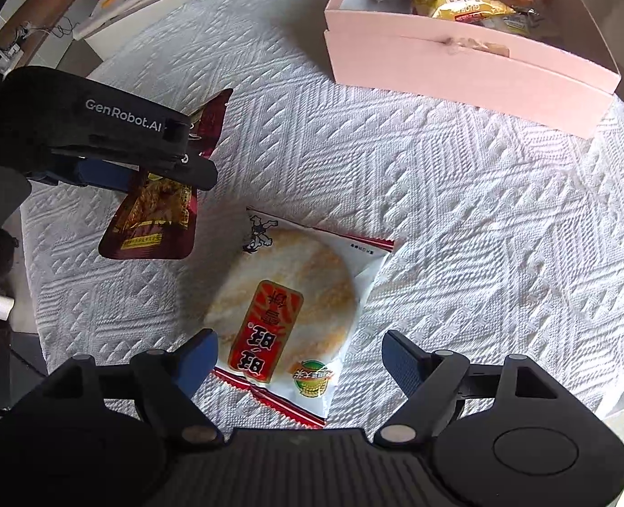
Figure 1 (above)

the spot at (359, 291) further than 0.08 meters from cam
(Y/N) Y.
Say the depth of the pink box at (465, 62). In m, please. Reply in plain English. Around 0.172 meters.
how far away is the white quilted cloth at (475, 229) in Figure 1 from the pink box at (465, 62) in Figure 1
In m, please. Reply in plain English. 0.106 meters or so.
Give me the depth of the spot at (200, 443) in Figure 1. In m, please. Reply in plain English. It's about 0.054 meters away.
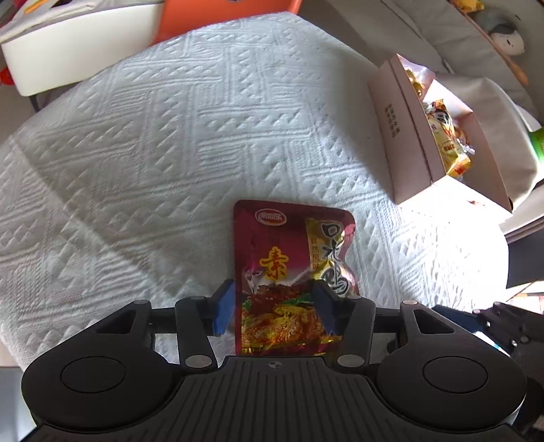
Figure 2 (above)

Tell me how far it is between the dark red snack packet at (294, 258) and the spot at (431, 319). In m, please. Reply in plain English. Roughly 0.094 meters.
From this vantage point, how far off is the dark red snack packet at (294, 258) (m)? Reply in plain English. The depth is 0.157 meters.
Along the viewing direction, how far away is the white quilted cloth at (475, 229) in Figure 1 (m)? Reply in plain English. It's roughly 0.180 meters from the lens.
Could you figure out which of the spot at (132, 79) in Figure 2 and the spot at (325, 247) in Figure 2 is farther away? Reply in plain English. My answer is the spot at (132, 79) in Figure 2.
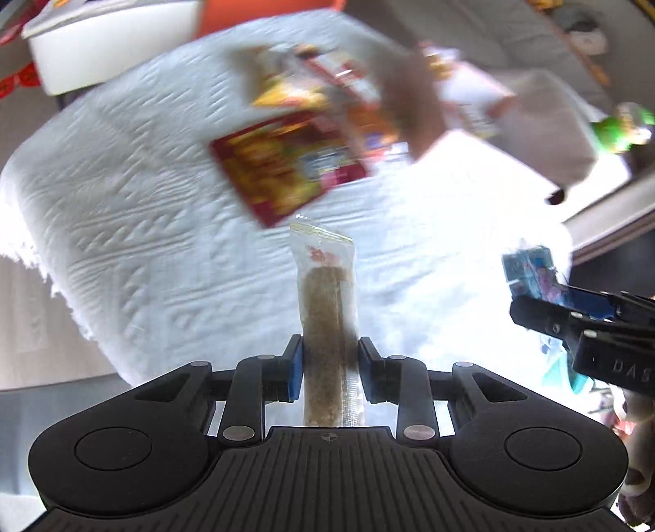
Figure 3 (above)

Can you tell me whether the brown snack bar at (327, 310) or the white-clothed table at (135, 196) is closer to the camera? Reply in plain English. the brown snack bar
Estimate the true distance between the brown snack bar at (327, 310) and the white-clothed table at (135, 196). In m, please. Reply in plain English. Close to 0.192 meters.
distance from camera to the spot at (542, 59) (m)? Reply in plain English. 0.788 meters.
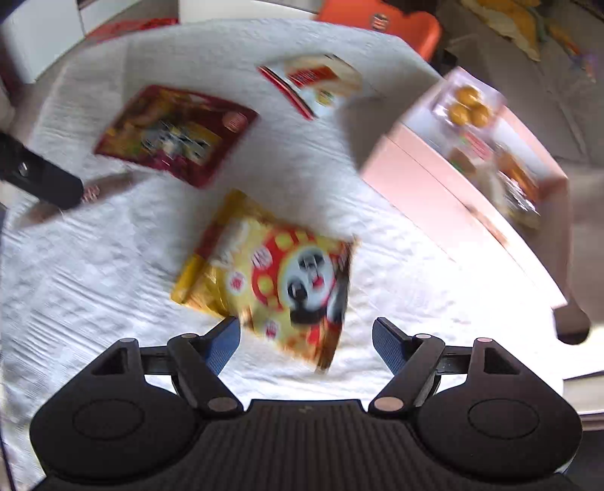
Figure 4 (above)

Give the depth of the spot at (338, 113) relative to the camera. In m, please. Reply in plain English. Maybe 0.247 meters.
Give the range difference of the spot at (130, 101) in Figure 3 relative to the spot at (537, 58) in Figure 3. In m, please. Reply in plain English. Around -0.573 meters, I think.
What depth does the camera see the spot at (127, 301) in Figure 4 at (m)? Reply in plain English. Its depth is about 0.155 meters.
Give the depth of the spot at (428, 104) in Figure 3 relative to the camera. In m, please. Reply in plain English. 0.316 meters from the camera.
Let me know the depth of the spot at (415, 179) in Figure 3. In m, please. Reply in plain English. Roughly 0.321 meters.
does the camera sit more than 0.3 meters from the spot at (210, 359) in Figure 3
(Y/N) N.
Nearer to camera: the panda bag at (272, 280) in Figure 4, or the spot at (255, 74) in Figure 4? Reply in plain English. I'd say the panda bag at (272, 280) in Figure 4.
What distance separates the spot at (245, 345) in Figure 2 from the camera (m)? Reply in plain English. 0.138 meters.
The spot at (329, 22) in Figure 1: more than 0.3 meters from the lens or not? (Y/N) N.
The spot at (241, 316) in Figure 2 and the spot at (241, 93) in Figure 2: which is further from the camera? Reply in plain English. The spot at (241, 93) in Figure 2 is deeper.
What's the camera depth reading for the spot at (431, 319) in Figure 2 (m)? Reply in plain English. 0.075 meters, roughly.
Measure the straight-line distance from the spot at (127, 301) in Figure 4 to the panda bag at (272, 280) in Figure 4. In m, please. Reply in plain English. My estimate is 0.100 meters.
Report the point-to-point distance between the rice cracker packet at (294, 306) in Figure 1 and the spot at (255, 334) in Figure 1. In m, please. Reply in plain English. Around 0.025 meters.
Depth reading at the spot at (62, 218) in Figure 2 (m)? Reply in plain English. Maybe 0.139 meters.
